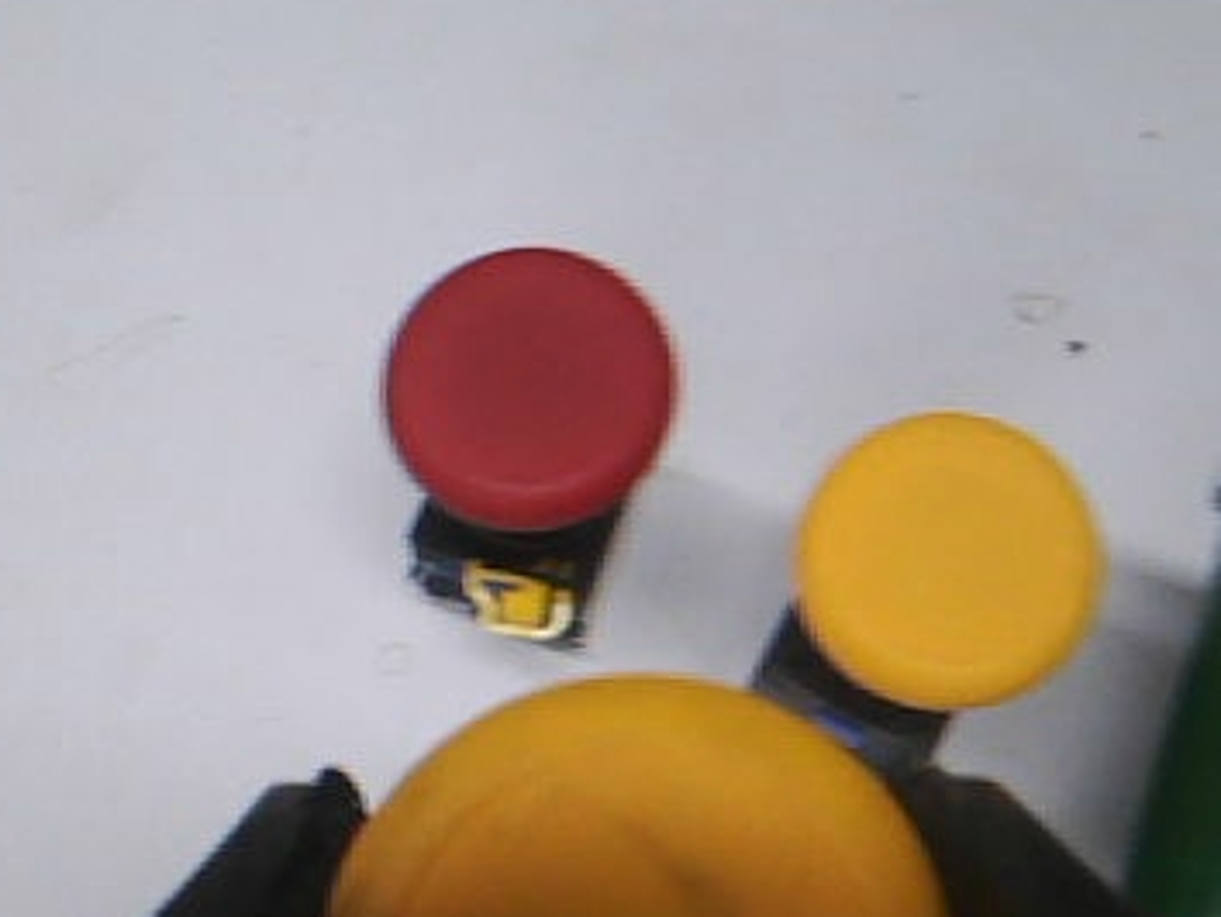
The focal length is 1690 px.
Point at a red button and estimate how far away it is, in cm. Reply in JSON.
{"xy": [532, 367], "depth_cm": 21.5}
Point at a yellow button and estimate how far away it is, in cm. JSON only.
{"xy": [946, 539], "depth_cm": 20.9}
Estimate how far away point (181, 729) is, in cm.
27.6
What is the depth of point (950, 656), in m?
0.205
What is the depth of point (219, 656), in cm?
28.0
